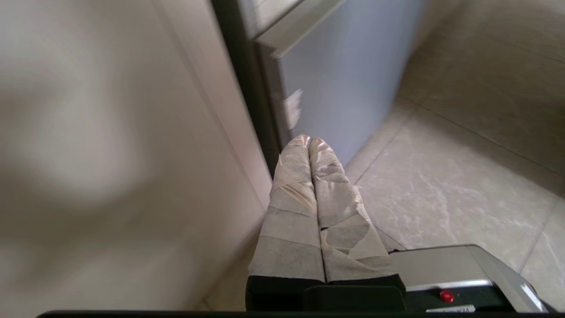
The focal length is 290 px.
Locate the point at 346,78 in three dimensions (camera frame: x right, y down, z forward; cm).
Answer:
(15.4, -19.6, 68.9)

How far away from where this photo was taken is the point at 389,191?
1.158m

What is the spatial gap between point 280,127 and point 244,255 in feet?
2.175

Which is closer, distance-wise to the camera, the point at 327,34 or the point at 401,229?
the point at 327,34

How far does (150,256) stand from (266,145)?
0.370 metres

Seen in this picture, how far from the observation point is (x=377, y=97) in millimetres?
999

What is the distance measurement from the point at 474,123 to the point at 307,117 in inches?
39.39

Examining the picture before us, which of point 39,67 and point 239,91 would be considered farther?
point 239,91

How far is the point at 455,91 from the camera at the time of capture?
1.344m

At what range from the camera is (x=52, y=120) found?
323mm

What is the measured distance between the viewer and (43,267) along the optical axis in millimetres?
422

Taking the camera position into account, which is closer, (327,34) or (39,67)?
(39,67)

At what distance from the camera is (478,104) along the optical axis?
4.259 ft

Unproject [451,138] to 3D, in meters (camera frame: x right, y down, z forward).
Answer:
(0.726, -0.096, 1.233)

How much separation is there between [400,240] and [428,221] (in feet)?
0.448

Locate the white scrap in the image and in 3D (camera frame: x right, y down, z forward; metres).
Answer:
[292,107], at (0.021, -0.103, 0.564)

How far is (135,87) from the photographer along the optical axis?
1.239 feet

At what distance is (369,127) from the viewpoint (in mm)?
1148

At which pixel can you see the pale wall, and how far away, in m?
(111, 154), 0.405 m
